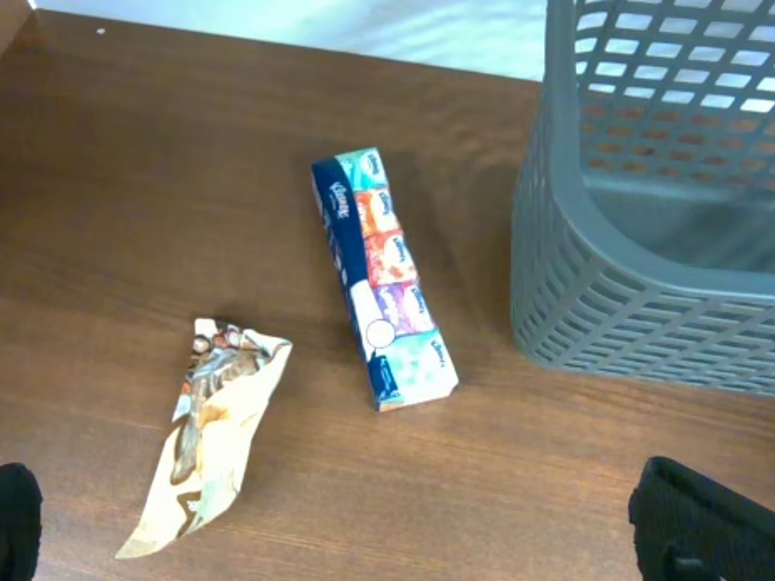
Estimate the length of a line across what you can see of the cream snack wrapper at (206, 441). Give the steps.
Physical size ≈ 18.1 cm
Edge pixels: (173, 540), (245, 330)
Apparent size = √((245 − 173)² + (540 − 330)²) = 222 px
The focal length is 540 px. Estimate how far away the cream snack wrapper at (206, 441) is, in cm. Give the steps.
Distance = focal length × physical size ÷ apparent size = 540 × 18.1 ÷ 222 = 44.0 cm
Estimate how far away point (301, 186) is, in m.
0.62
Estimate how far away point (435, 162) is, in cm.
64.0
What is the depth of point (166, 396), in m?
0.52
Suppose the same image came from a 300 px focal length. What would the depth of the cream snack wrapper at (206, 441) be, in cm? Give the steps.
Distance = focal length × physical size ÷ apparent size = 300 × 18.1 ÷ 222 = 24.5 cm
